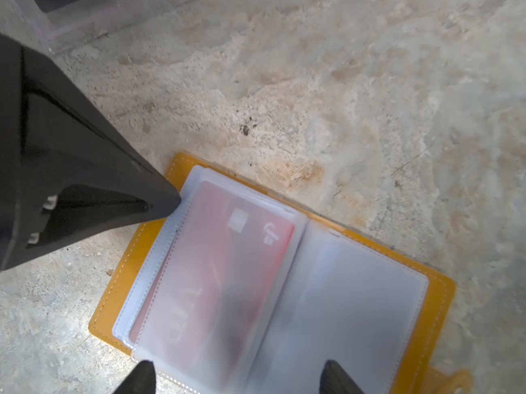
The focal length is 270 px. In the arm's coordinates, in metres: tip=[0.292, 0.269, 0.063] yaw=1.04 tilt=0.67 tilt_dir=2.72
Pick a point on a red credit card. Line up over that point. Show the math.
Red credit card: at (228, 262)
Going straight down, the gripper lands at: (236, 348)
Error right in the image ≈ -0.004 m
Error up in the image ≈ 0.039 m
Image right, in the arm's axes = (cos(yaw), sin(yaw)) = (cos(1.04), sin(1.04)) = (0.506, 0.862)
Image up, in the arm's axes = (-sin(yaw), cos(yaw)) = (-0.862, 0.506)
Move = error right × image right + error up × image up = -0.004 × (0.506, 0.862) + 0.039 × (-0.862, 0.506) = (-0.036, 0.016) m
New position = tip + move = (0.292, 0.269) + (-0.036, 0.016) = (0.256, 0.285) m
Length of the move = √((-0.036)² + 0.016²) = 0.039 m
Already lined up (within 0.02 m)? 0.039 ≥ 0.02, so no
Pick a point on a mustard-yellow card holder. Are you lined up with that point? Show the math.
Mustard-yellow card holder: at (440, 296)
Going straight down, the gripper lands at: (236, 348)
Error right in the image ≈ 0.102 m
Error up in the image ≈ 0.023 m
Image right, in the arm's axes = (cos(yaw), sin(yaw)) = (cos(1.04), sin(1.04)) = (0.506, 0.862)
Image up, in the arm's axes = (-sin(yaw), cos(yaw)) = (-0.862, 0.506)
Move = error right × image right + error up × image up = 0.102 × (0.506, 0.862) + 0.023 × (-0.862, 0.506) = (0.032, 0.100) m
New position = tip + move = (0.292, 0.269) + (0.032, 0.100) = (0.324, 0.369) m
Length of the move = √(0.032² + 0.100²) = 0.105 m
Lined up (within 0.02 m)? 0.105 ≥ 0.02, so no
